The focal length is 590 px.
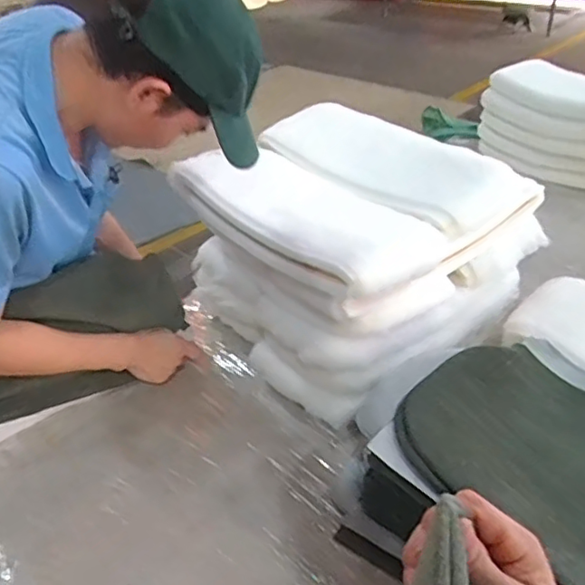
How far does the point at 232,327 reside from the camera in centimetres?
113.0

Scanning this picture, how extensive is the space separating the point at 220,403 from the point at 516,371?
1.589 ft

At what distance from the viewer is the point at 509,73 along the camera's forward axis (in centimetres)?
162.1

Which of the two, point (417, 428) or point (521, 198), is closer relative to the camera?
point (417, 428)

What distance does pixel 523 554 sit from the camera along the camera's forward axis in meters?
0.377

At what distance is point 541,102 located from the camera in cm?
145.3

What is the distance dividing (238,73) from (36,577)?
699 mm

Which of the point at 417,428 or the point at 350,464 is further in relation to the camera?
the point at 350,464

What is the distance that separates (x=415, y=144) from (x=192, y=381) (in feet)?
1.905

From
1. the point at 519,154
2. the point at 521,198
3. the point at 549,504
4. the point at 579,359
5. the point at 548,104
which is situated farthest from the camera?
the point at 519,154

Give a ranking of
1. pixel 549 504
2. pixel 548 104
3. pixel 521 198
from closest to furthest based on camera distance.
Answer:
pixel 549 504
pixel 521 198
pixel 548 104

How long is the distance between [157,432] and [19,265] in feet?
1.155

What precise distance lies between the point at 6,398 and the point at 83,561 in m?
0.279

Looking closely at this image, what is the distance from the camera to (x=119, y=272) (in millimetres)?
972

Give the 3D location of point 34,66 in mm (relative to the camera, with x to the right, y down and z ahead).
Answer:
(-300, -263, 688)

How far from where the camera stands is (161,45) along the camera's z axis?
670mm

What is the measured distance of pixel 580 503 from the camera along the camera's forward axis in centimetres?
66.7

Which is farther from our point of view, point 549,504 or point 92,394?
point 92,394

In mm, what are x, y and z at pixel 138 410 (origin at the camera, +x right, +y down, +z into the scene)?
(-262, 200, 1003)

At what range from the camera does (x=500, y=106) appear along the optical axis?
160.5 centimetres

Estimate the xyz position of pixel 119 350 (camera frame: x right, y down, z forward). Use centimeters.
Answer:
(-27.8, 9.3, 95.1)

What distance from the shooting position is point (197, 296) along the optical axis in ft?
3.662

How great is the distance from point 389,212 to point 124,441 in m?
0.548
